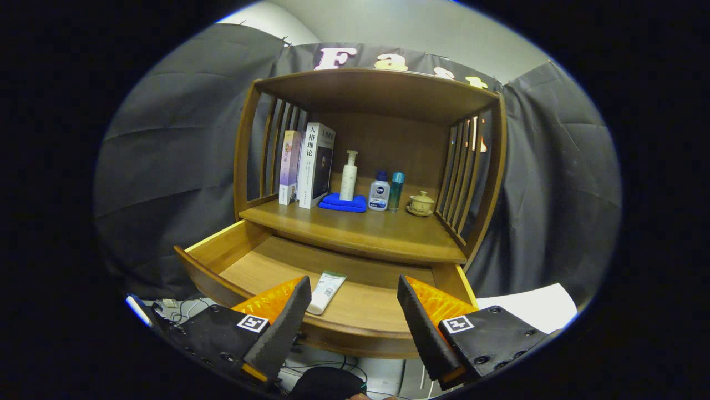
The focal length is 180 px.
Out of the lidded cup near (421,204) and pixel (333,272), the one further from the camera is the lidded cup near (421,204).
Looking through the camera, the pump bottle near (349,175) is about 548 mm away.
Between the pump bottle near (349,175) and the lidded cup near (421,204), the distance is 243 mm.
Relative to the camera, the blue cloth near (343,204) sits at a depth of 512 mm.
